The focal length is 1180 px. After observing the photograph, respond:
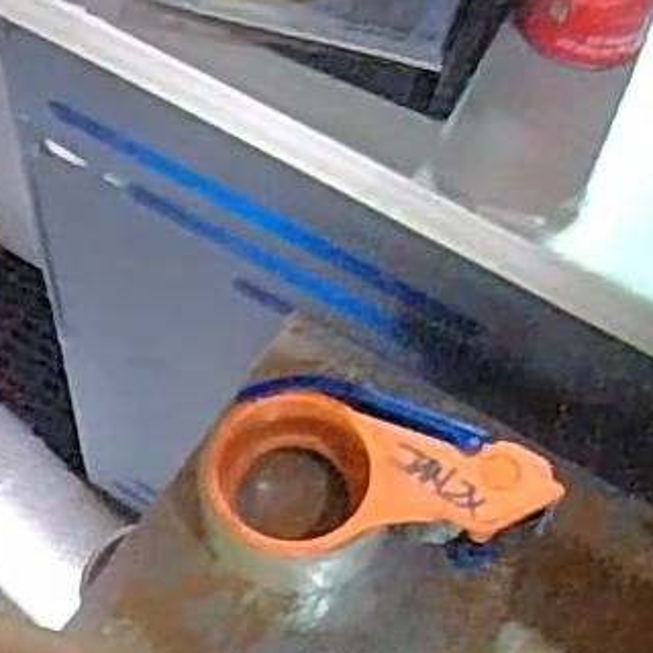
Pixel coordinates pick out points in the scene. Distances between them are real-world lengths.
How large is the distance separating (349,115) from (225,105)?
6.3cm

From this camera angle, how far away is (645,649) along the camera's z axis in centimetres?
56.0

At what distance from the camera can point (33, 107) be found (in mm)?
708

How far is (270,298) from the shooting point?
0.735 metres

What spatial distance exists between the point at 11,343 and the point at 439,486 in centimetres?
103.3

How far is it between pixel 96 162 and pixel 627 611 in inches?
15.64

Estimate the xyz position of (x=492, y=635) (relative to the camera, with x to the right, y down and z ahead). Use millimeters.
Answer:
(78, 145, 557)

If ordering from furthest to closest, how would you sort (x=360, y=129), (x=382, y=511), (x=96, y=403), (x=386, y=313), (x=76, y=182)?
1. (x=96, y=403)
2. (x=76, y=182)
3. (x=386, y=313)
4. (x=360, y=129)
5. (x=382, y=511)

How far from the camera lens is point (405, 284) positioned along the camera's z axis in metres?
0.639

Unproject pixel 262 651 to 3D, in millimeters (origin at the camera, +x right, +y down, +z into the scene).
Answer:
(-30, 153, 546)

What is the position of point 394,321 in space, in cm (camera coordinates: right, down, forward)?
(3.7, -0.2, 66.3)

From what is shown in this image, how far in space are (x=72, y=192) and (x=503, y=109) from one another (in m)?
0.305

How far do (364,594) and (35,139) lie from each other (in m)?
0.364

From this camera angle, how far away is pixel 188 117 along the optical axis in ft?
2.038

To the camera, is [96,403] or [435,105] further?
[96,403]

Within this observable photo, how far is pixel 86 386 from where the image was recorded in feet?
3.390

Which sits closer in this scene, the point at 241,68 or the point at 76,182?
the point at 241,68

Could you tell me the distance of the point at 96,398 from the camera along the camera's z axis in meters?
1.053

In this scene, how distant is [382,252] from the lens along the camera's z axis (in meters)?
0.625

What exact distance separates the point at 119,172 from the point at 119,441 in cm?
44.1

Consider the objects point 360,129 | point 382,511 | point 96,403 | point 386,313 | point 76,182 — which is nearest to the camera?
point 382,511

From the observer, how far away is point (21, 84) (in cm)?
69.8

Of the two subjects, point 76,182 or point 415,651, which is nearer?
point 415,651
